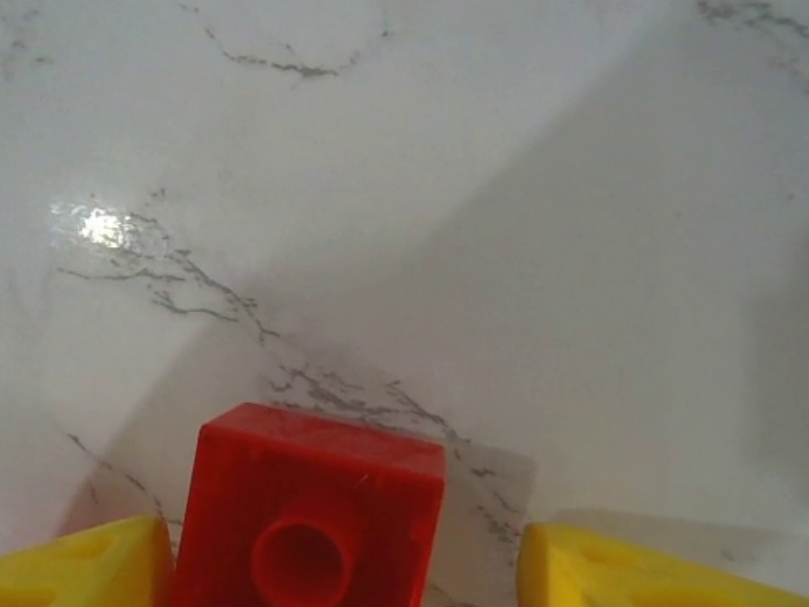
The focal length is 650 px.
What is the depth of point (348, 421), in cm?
10.3
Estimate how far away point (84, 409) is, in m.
0.11
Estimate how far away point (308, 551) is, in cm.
8.5
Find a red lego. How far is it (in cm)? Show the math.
Location: (312, 513)
Edges: (181, 544), (423, 586)
Size in the image = sqrt((423 - 181)**2 + (586 - 544)**2) = 246 px
Real size ~ 3.2 cm
Distance from the camera = focal length * real size / size in the image = 650 * 3.2 / 246 = 8.5 cm
